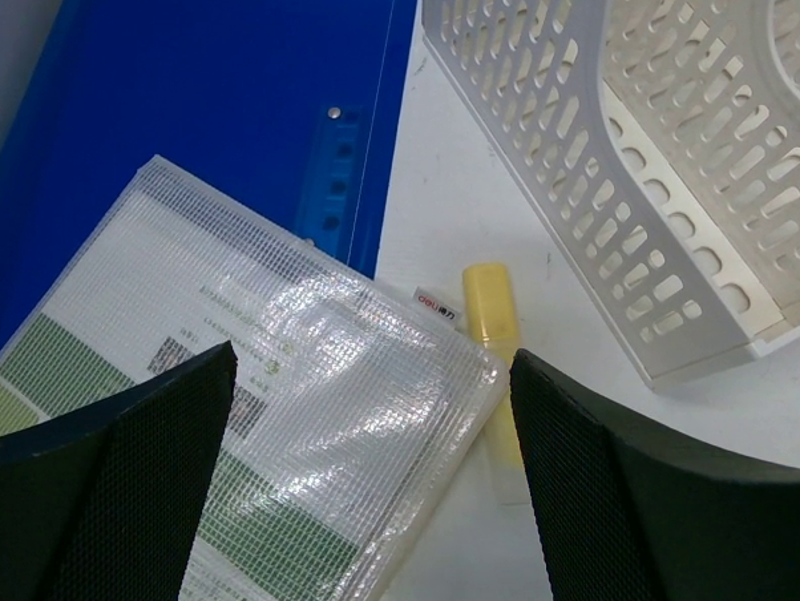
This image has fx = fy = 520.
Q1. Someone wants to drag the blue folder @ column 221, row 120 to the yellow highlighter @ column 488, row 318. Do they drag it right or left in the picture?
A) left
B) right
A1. B)

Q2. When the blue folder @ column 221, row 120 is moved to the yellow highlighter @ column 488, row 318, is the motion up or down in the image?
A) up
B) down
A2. B)

